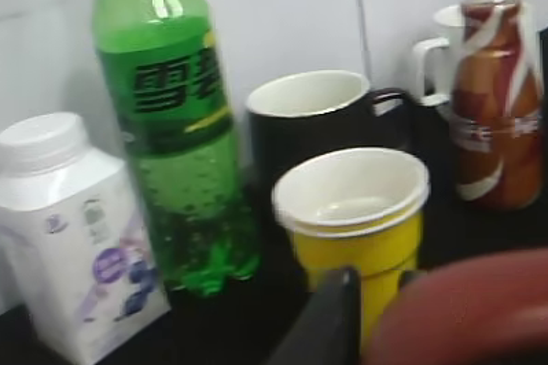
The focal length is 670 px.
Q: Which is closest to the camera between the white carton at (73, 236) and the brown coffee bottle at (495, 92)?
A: the white carton
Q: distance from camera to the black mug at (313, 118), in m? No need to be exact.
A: approx. 0.40 meters
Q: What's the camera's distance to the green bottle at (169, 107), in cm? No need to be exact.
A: approx. 34 centimeters
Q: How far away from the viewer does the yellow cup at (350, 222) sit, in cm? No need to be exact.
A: approx. 29 centimeters
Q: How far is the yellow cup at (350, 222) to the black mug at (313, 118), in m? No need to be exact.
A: approx. 0.12 meters
